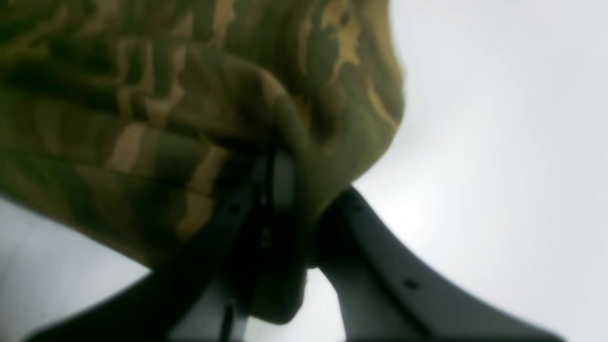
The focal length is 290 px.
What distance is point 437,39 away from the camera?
9.25 inches

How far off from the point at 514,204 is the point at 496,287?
0.243ft

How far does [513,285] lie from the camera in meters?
0.258

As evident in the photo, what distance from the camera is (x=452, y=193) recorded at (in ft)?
0.813

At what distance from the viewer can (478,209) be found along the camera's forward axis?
253 millimetres

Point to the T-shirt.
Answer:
(142, 94)

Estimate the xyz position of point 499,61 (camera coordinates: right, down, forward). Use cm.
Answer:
(16.1, -9.0, 24.6)

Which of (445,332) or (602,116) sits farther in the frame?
(602,116)

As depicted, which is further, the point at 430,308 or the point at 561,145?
the point at 561,145

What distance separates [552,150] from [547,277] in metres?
0.113

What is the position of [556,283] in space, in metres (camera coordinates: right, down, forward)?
(0.227, 0.102, 0.263)

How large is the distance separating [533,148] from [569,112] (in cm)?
4.5

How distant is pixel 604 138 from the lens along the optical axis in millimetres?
265

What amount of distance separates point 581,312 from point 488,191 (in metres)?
0.152

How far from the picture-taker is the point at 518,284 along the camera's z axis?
10.17 inches

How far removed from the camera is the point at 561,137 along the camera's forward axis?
0.849 feet

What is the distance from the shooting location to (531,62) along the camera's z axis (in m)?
0.251
